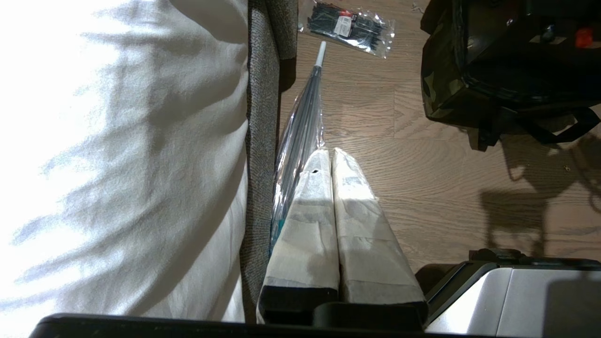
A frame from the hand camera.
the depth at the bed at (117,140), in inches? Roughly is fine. approximately 6 inches
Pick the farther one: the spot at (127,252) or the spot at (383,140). the spot at (383,140)
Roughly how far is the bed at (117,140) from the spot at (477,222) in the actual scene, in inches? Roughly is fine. approximately 27 inches
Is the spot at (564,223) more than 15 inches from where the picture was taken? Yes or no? yes
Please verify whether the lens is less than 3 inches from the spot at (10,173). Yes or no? no
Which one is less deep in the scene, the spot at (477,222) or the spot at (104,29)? the spot at (104,29)
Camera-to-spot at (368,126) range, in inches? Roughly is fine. approximately 27 inches
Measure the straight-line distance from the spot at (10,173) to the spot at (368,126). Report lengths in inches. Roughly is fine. approximately 25 inches
